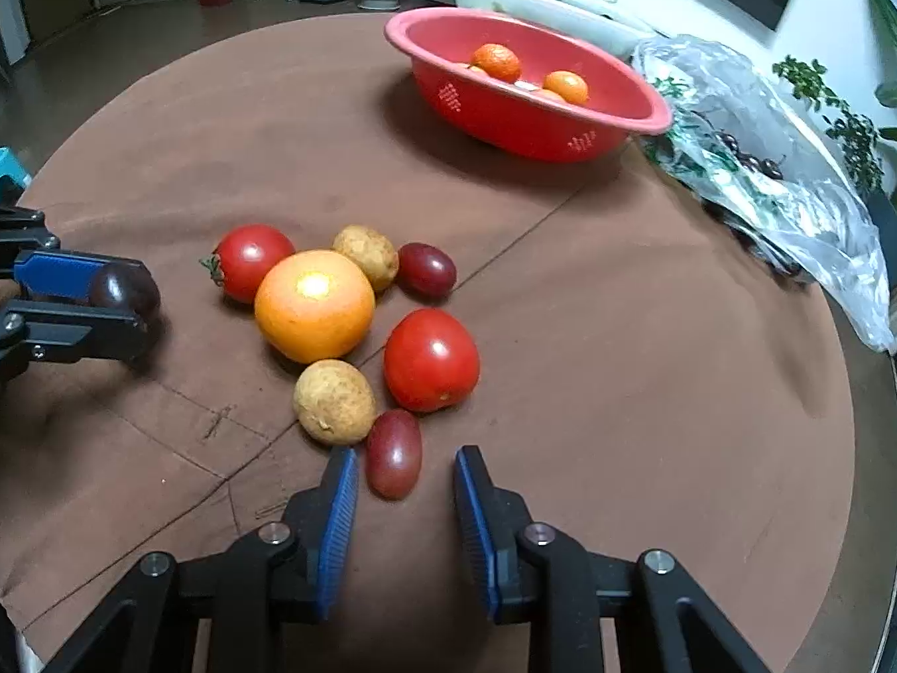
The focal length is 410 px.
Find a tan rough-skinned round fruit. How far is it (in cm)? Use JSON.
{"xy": [336, 400], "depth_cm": 11.8}
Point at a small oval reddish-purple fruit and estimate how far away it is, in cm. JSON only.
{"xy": [395, 453], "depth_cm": 11.9}
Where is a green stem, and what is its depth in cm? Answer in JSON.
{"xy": [216, 272], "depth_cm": 13.5}
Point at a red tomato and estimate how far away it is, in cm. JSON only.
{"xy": [430, 361], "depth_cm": 12.1}
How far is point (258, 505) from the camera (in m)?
0.119
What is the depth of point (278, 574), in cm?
7.1
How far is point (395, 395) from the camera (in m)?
0.129
